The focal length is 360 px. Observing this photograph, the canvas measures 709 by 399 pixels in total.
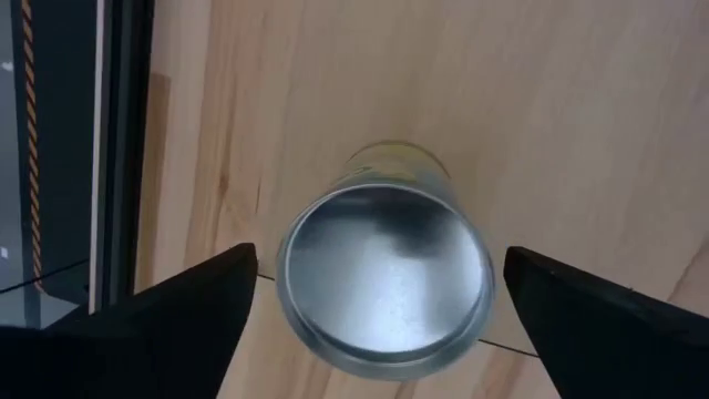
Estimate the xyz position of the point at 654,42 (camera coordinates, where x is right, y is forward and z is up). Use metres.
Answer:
(0.137, 0.163, 0.074)

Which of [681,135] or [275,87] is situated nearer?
[681,135]

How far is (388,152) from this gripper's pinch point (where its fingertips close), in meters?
0.081

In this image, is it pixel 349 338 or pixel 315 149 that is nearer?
pixel 349 338

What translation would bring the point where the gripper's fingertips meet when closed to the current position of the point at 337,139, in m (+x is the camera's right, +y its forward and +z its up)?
(-0.021, 0.090, 0.055)

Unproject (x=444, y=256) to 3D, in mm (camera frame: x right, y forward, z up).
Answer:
(26, 105, -16)

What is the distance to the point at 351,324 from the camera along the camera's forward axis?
4.25 inches

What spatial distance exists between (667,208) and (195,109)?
12.51 inches

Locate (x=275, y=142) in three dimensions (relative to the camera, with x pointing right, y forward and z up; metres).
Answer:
(-0.056, 0.247, 0.042)

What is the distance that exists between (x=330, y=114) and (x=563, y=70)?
0.118m

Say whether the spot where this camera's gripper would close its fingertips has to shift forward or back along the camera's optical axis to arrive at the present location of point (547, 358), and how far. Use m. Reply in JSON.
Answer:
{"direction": "back", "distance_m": 0.020}

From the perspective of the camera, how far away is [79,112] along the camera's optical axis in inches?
10.01

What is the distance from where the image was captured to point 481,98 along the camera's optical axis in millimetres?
183

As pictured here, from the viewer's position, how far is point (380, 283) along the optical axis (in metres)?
0.106

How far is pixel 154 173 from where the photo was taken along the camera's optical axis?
0.268m

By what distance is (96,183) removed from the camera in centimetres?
25.5

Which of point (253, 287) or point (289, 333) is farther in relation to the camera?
point (289, 333)

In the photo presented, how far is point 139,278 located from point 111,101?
14.4 centimetres

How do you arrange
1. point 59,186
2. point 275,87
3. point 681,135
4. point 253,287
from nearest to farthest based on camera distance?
point 253,287, point 681,135, point 275,87, point 59,186

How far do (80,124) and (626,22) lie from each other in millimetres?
339

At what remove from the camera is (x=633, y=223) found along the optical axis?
18.7 cm

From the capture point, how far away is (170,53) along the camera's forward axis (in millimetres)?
242

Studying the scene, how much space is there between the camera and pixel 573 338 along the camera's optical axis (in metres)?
0.080

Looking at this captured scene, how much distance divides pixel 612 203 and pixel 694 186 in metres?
0.079

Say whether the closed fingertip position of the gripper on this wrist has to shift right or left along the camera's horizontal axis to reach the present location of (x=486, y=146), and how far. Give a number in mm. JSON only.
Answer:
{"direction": "right", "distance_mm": 59}

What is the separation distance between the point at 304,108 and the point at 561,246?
0.162 m

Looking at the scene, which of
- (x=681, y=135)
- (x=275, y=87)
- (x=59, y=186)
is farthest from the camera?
(x=59, y=186)
